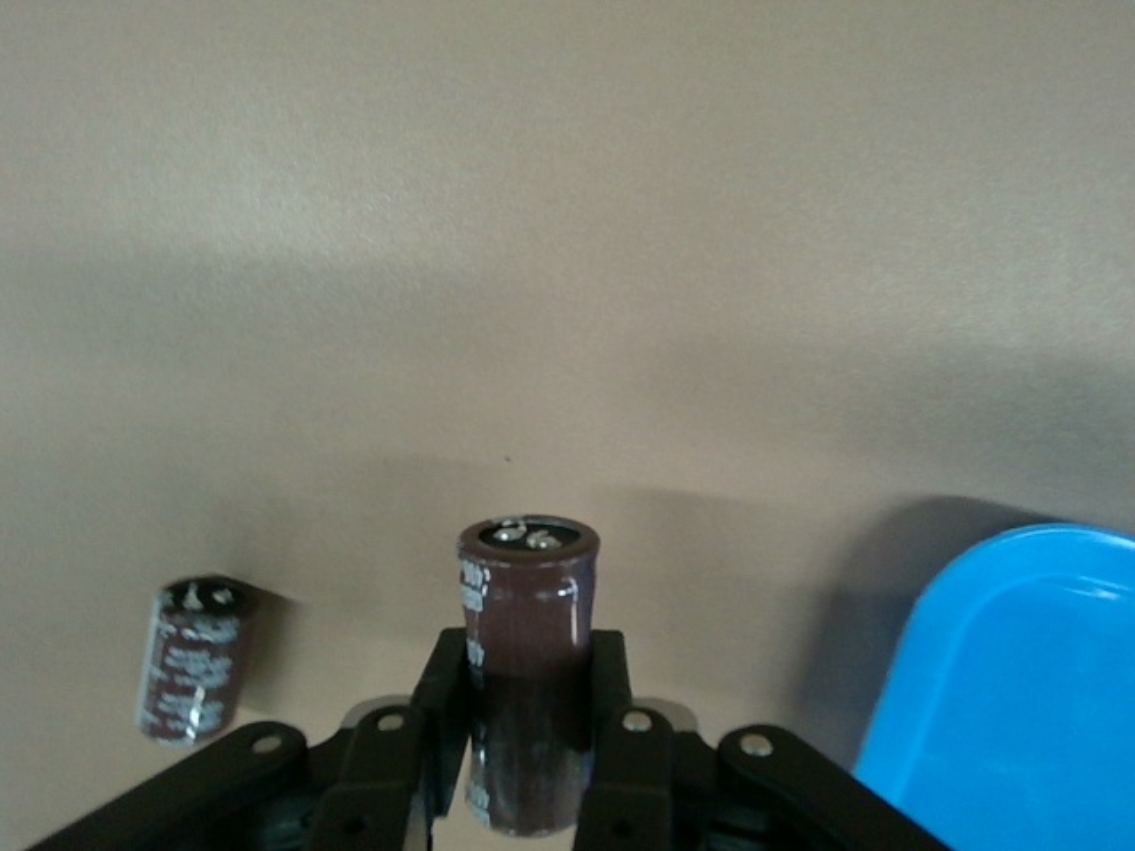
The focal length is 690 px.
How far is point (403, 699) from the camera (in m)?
0.130
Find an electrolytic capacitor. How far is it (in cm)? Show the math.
Position in the image: (527, 674)
Endpoints: (470, 675), (589, 675)
Size in pixels = 589 − 470 = 119 px
Actual size ≈ 2.4 cm
Distance from the camera = focal length × actual size ÷ size in pixels = 690 × 2.4 ÷ 119 = 13.9 cm
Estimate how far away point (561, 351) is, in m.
0.209
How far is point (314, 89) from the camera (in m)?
0.202
